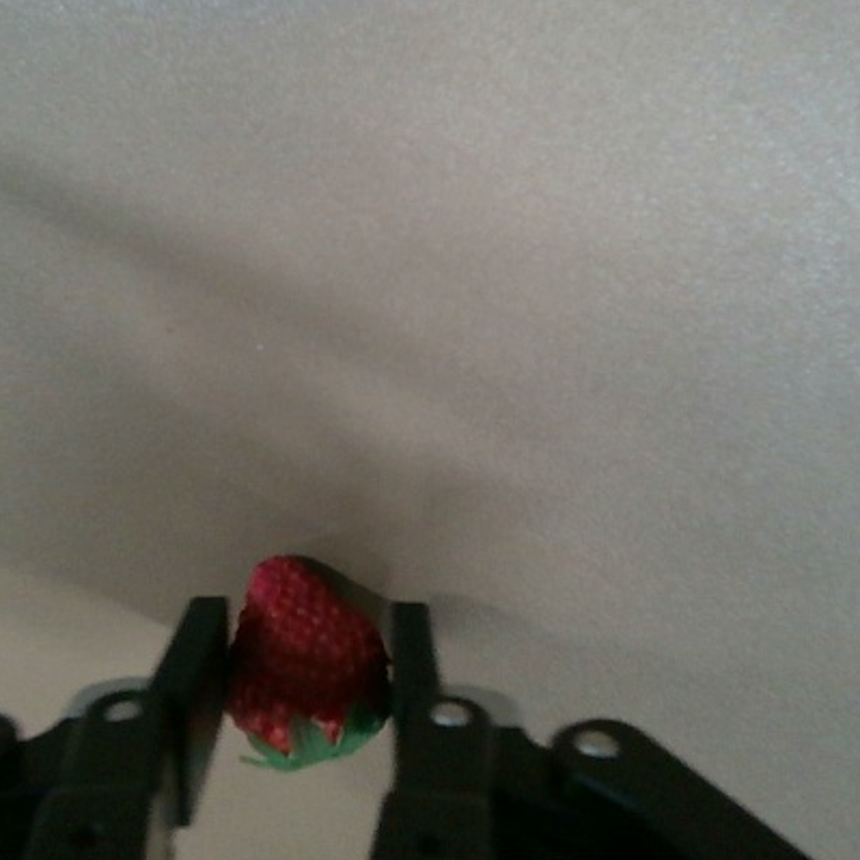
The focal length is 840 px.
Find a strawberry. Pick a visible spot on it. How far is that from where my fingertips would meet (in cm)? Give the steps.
Where the fingertips would meet: pixel (307, 680), depth ≈ 16.4 cm
Strawberry: pixel (307, 656), depth ≈ 14.6 cm
Forward = object depth - fingertip depth = 14.6 - 16.4 = -1.8 cm
Right of the fingertips ≈ 0.1 cm
Down from the fingertips ≈ -1.1 cm
Straight-line distance = √(forward² + right² + down²) = √((-1.8)² + 0.1² + (-1.1)²) = 2.1 cm
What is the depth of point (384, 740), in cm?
17.5
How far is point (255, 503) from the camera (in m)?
0.162
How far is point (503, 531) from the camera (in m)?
0.158
